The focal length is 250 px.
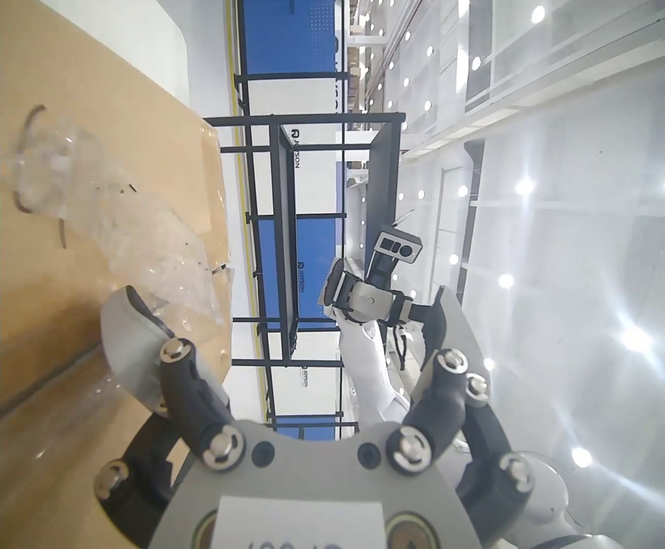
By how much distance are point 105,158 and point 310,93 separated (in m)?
3.05

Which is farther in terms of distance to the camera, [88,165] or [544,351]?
[544,351]

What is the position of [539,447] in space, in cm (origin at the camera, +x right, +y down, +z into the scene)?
(354.9, 269.3, 366.1)

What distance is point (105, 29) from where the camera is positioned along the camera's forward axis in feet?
0.82

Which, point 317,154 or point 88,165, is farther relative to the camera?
point 317,154

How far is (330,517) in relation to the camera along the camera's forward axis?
4.5 centimetres

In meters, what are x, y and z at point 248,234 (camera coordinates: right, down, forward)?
(-0.827, -0.538, 2.976)

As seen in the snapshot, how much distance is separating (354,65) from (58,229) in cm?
554.2

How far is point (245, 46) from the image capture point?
2.40 metres

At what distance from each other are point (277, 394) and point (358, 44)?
5.59 metres

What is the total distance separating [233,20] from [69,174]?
3.45 metres

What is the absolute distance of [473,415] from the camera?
0.07 meters

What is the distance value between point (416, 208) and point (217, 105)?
4354 mm

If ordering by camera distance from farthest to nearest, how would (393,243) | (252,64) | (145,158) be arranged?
(252,64) > (393,243) > (145,158)

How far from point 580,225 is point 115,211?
5.12 metres

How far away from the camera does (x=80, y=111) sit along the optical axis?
84 mm

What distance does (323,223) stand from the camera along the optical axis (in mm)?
2862

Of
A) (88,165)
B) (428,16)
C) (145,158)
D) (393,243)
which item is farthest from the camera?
(428,16)

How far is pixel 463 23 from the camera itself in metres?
3.44

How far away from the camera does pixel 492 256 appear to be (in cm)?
416.9

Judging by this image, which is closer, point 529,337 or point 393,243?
point 393,243

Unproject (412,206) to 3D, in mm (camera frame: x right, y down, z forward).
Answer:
(2041, -1567, 5303)

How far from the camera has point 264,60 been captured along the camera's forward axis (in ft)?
7.97
